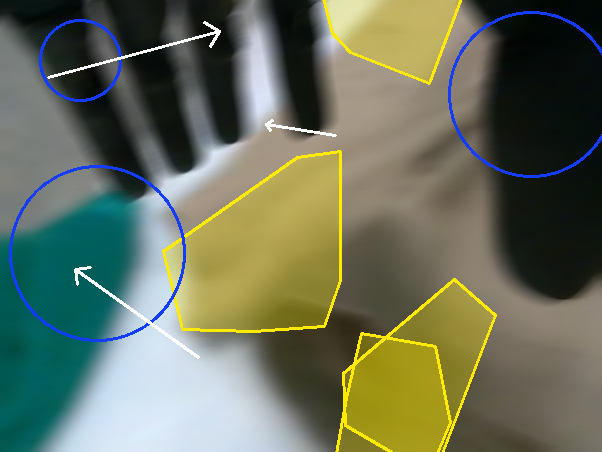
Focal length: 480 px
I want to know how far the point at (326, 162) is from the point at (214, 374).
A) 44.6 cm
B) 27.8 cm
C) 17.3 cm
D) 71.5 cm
C
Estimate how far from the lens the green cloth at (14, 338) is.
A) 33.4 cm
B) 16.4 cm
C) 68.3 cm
A
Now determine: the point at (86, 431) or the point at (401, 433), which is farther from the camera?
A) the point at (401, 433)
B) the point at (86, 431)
B
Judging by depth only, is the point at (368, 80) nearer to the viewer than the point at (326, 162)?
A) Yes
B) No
B
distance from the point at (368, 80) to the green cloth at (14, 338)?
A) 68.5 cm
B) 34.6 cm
B
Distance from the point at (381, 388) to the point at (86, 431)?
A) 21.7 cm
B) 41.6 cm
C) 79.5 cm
A
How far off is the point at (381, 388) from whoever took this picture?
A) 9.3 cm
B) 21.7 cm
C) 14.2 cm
B
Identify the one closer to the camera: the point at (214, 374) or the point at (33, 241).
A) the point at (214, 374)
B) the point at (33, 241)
A
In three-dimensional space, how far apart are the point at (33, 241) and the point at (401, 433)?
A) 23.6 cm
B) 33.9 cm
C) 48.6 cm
B
